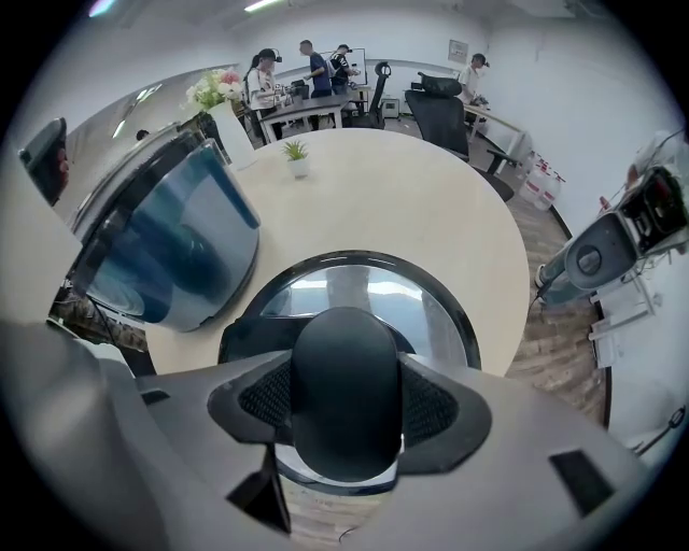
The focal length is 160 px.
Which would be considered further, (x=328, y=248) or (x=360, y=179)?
(x=360, y=179)

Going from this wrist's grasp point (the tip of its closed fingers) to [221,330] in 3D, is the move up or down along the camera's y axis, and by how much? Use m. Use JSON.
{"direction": "down", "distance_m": 0.026}

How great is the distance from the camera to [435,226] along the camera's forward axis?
0.263 meters

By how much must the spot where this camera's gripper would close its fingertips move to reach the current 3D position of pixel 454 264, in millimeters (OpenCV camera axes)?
(173, -69, 118)

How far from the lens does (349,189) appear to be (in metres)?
0.328

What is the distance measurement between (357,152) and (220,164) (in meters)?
0.419

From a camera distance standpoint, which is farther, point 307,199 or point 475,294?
point 307,199

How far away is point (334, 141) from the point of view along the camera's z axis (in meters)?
0.490

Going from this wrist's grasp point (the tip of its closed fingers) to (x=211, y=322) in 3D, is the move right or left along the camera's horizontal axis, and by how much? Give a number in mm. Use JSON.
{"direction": "left", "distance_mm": 196}

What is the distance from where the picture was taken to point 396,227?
266 mm

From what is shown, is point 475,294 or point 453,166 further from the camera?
point 453,166

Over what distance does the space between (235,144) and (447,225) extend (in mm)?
672

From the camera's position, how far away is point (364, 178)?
34.8 cm

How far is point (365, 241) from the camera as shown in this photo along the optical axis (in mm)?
254

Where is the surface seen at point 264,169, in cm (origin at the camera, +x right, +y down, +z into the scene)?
(-26.8, -34.0, 43.5)

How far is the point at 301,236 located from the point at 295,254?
0.129ft

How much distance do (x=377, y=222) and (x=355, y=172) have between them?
0.187m

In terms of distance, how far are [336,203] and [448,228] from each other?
217 mm

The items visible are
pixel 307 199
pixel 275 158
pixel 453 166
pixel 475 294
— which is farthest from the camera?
pixel 275 158

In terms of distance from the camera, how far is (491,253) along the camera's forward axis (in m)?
0.231

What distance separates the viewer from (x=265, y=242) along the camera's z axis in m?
0.271

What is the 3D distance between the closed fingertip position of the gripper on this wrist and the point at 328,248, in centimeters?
17.5

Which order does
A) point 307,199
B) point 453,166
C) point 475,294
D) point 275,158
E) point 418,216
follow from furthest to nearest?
point 275,158 → point 453,166 → point 307,199 → point 418,216 → point 475,294

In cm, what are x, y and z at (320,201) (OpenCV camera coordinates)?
(-5.6, -15.0, 31.5)

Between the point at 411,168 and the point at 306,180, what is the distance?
27.5cm

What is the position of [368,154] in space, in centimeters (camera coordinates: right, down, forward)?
(6.3, -35.7, 41.5)

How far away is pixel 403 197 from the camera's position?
1.004ft
